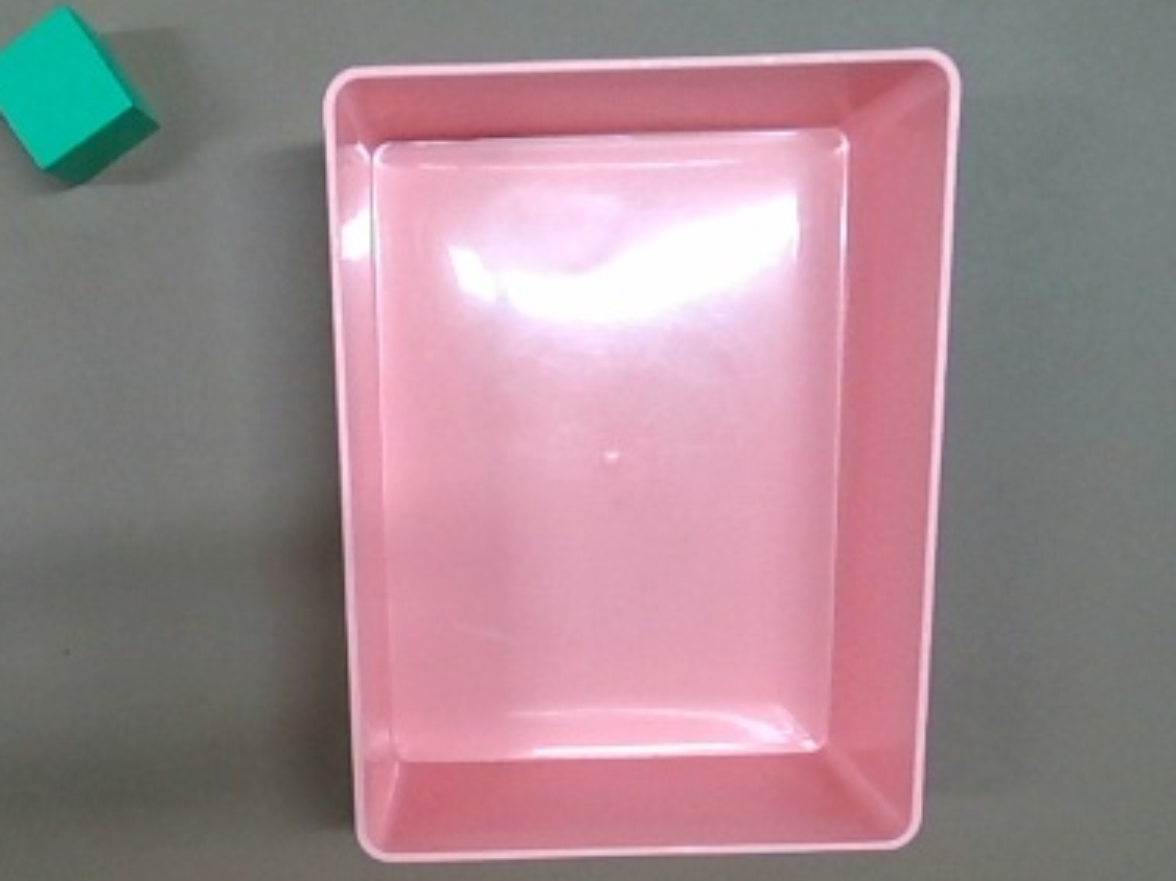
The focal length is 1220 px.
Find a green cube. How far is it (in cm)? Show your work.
Position in the image: (61, 89)
Edge pixels: (17, 132), (114, 63)
Apparent span = √((114 − 17)² + (132 − 63)²) = 119 px
Actual span ≈ 5.0 cm
Distance from the camera = focal length × actual span / apparent span = 1220 × 5.0 / 119 = 51.3 cm
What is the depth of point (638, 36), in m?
0.54
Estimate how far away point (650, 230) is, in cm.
55.9
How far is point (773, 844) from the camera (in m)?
0.52
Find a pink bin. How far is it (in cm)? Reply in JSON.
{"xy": [644, 286], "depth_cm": 56.5}
